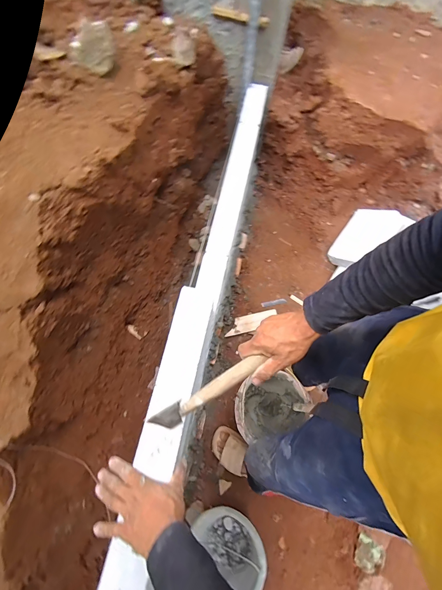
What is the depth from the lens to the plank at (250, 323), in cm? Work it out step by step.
Edges: (225, 337), (275, 310)
Actual size parallel to the image plane ≈ 27.6 cm
Size in pixels = sqrt((275 - 225)^2 + (337 - 310)^2) = 57 px
Focal length ≈ 280 px
Distance = focal length * actual size / size in pixels = 280 * 27.6 / 57 = 135.6 cm
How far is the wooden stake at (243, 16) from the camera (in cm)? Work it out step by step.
Edges: (210, 9), (269, 23)
Actual size parallel to the image plane ≈ 21.3 cm
Size in pixels = sqrt((269 - 210)^2 + (23 - 9)^2) = 61 px
Distance = focal length * actual size / size in pixels = 280 * 21.3 / 61 = 97.8 cm
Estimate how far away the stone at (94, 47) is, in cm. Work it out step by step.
Edges: (100, 20), (100, 76)
Actual size parallel to the image plane ≈ 16.1 cm
Size in pixels = 76 - 20 = 56 px
Distance = focal length * actual size / size in pixels = 280 * 16.1 / 56 = 80.5 cm
